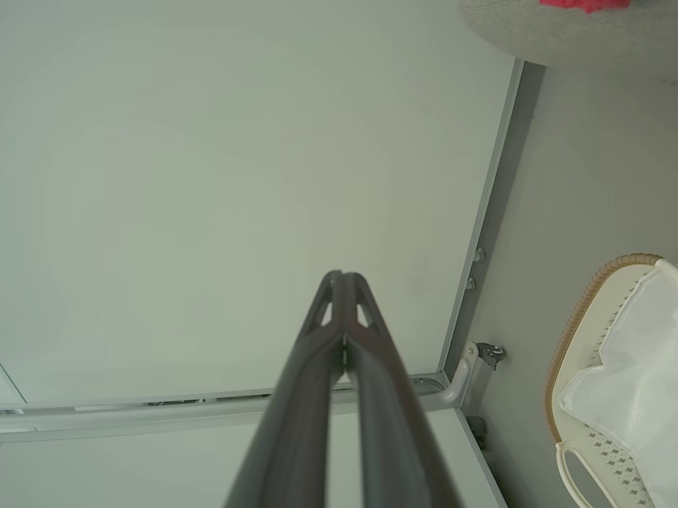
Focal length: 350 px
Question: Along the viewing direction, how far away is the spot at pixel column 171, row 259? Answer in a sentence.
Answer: The distance between the lens and the spot at pixel column 171, row 259 is 0.727 meters.

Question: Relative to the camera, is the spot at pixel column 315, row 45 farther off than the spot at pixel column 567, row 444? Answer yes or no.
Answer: yes

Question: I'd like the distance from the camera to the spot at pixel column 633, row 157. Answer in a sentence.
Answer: The range from the camera to the spot at pixel column 633, row 157 is 0.490 meters.

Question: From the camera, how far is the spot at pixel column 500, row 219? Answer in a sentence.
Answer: In this image, the depth of the spot at pixel column 500, row 219 is roughly 0.822 meters.

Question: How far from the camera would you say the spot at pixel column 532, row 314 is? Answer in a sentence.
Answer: The image puts the spot at pixel column 532, row 314 at a depth of 0.717 meters.

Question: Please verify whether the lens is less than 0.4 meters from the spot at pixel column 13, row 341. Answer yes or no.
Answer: no

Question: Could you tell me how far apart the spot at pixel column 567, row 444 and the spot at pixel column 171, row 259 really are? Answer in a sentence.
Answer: The spot at pixel column 567, row 444 and the spot at pixel column 171, row 259 sit about 0.748 meters from each other.

